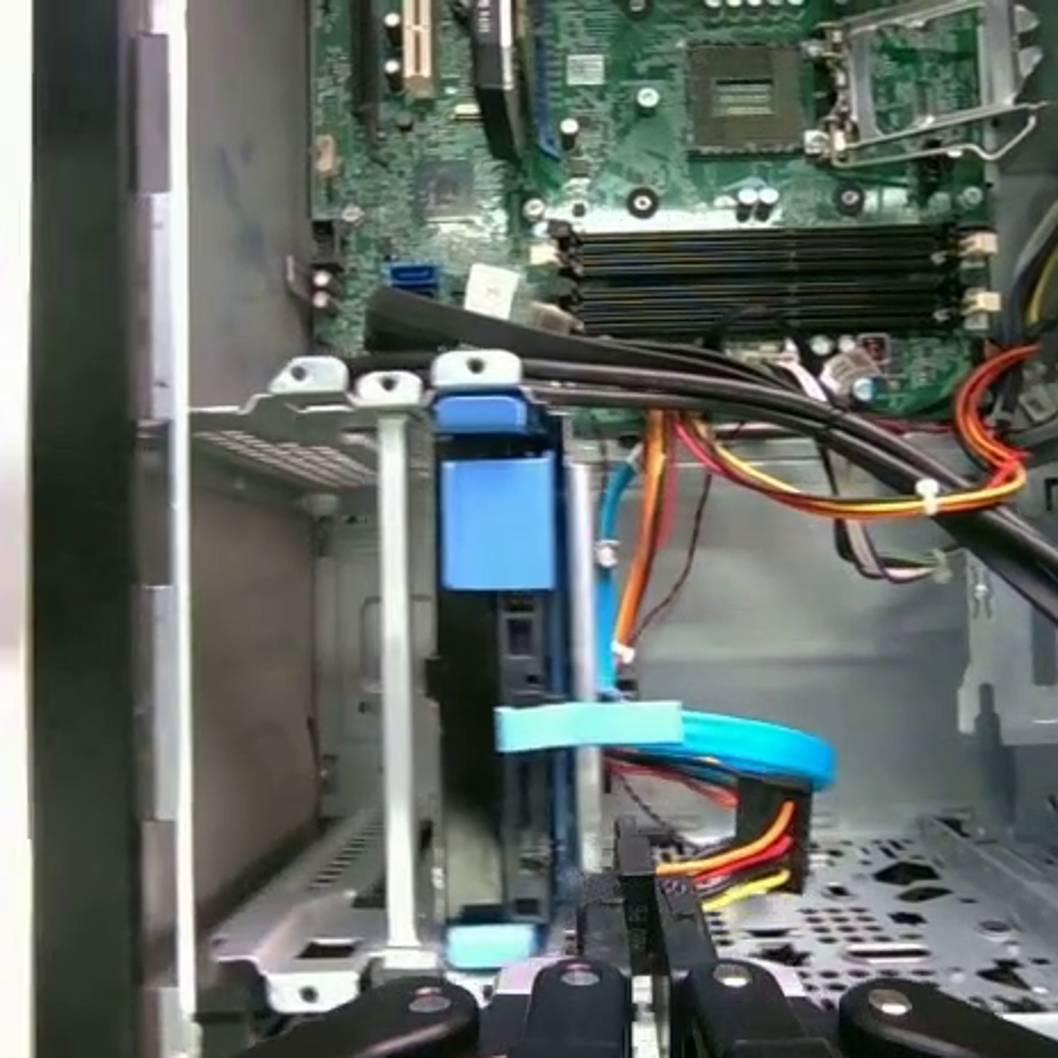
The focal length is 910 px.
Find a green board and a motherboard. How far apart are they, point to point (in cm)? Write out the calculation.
Green board: at (413, 192), depth ≈ 32.6 cm
Motherboard: at (753, 176), depth ≈ 32.4 cm
Gap across the image ≈ 12.3 cm
Depth gap = 32.6 - 32.4 = 0.2 cm
Straight-line distance = sqrt(gap across the image^2 + depth gap^2) = sqrt(12.3^2 + 0.2^2) = 12.3 cm
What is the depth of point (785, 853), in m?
0.181
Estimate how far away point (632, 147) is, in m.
0.326
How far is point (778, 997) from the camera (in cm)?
10.6
